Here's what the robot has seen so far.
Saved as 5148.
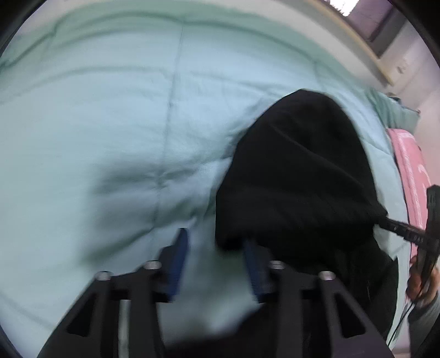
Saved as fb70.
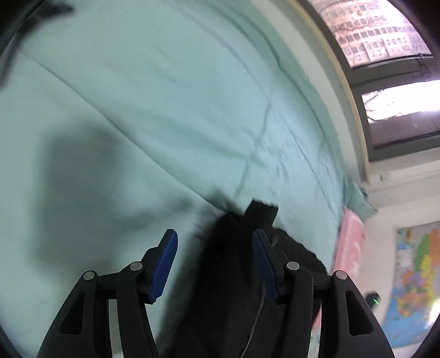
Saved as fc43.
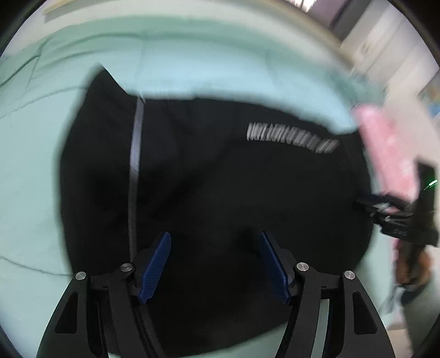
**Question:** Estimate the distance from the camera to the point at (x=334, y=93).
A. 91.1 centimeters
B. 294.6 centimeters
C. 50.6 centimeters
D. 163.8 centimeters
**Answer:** C

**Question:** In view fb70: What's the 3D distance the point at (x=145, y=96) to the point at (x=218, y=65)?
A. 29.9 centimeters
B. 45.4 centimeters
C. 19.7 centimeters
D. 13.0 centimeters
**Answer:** C

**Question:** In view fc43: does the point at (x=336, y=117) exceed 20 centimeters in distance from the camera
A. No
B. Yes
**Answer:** B

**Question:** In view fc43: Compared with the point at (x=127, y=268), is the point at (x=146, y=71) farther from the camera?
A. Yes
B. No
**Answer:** A

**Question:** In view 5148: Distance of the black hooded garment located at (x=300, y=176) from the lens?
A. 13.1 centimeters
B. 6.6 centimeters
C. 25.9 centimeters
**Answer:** A

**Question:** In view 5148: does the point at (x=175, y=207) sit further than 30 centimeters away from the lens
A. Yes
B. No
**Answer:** B

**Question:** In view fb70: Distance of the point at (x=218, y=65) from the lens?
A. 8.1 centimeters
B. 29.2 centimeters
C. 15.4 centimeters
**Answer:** B

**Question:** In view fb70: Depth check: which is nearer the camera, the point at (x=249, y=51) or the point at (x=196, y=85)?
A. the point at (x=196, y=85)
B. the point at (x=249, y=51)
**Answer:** A

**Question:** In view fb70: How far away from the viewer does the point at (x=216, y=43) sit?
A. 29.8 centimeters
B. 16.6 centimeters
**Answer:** A

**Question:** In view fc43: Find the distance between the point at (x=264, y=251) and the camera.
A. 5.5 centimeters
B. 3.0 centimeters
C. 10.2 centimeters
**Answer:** C

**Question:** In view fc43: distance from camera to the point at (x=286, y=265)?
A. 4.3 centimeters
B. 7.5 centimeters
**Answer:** B

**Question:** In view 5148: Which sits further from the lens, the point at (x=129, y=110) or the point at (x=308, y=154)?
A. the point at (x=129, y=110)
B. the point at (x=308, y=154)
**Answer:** A

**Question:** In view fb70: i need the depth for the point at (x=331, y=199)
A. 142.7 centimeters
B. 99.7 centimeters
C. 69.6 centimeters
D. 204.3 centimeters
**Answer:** C

